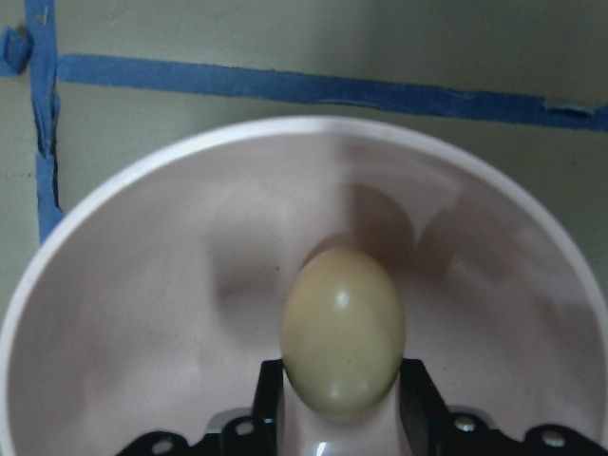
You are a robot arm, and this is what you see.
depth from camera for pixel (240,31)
14.7 cm
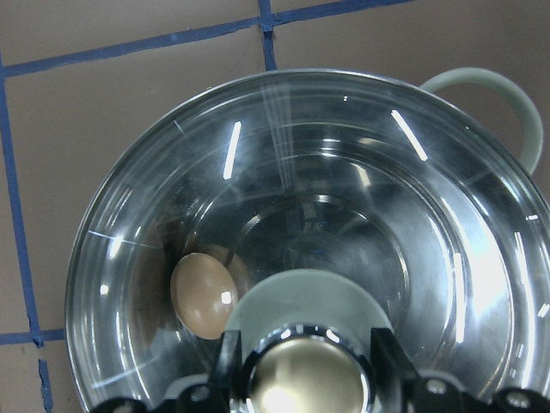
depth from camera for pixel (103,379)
20.8 cm
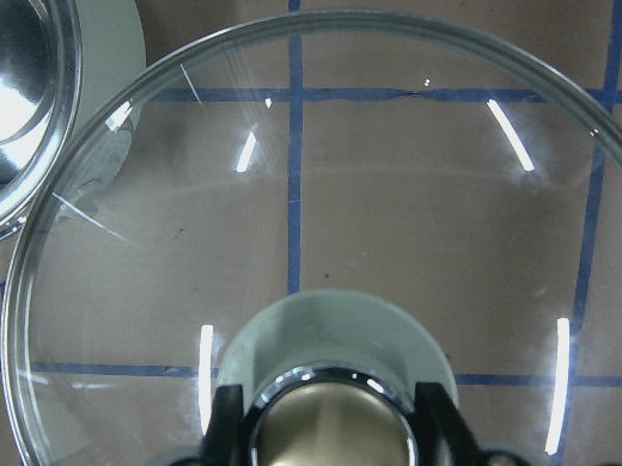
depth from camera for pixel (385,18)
18.6 cm
